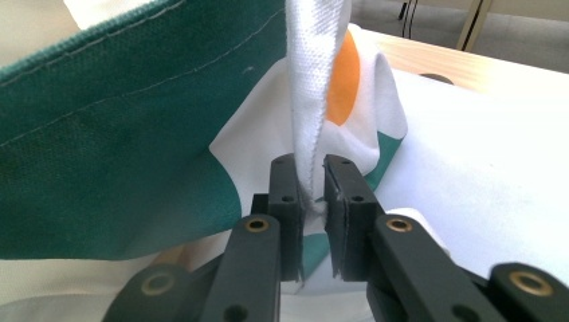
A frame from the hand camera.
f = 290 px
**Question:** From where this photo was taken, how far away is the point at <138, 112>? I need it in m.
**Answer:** about 0.080 m

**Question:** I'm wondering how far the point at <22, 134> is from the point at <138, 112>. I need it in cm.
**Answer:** about 2.5 cm

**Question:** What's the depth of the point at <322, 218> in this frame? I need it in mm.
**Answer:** about 96 mm

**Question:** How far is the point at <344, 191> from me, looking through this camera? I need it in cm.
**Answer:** about 8.2 cm

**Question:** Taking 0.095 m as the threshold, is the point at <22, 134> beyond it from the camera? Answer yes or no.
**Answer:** no

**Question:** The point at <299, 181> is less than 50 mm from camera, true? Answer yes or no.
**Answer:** no

